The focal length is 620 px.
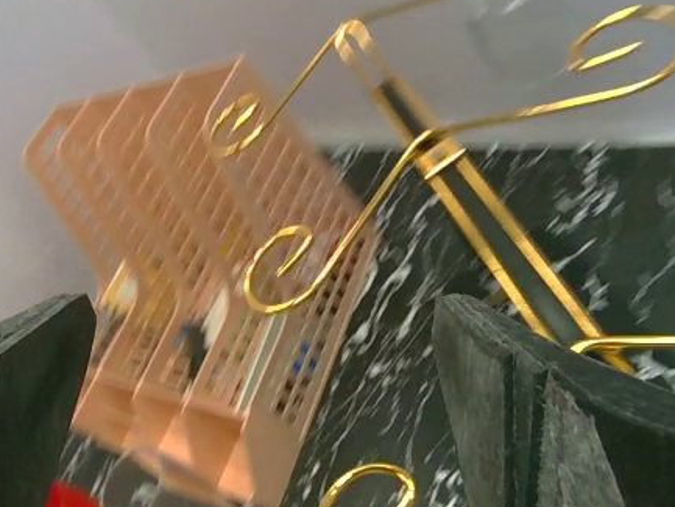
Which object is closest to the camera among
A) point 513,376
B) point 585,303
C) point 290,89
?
point 513,376

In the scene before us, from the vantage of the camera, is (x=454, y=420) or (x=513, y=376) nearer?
(x=513, y=376)

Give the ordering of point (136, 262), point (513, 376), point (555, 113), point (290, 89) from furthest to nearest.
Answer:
point (290, 89) > point (136, 262) > point (555, 113) > point (513, 376)

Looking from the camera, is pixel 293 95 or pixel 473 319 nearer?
pixel 473 319

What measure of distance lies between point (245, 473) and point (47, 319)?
1.778ft

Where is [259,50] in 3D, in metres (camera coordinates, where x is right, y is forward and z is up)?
(-0.103, 0.796, 0.267)

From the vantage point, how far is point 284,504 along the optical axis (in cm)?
57.8

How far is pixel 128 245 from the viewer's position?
0.713 m

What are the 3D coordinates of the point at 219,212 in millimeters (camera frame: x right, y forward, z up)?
(-121, 618, 41)

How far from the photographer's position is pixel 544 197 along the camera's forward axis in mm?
629

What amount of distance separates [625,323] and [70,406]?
46.5 cm

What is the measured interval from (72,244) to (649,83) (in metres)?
0.735

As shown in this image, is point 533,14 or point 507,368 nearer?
point 507,368

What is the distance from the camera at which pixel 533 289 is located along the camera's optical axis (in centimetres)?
25.7

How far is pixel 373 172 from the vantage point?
0.782 metres

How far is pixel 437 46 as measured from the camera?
0.660m

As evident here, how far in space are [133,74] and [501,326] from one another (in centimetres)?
89.7

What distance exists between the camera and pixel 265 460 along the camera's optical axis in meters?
0.562

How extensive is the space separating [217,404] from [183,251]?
190 millimetres

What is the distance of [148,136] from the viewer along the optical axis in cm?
54.5

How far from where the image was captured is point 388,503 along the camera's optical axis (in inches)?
20.90

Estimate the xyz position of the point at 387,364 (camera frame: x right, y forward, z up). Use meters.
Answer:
(0.048, 0.610, -0.108)

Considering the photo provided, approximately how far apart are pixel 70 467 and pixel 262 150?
498 millimetres
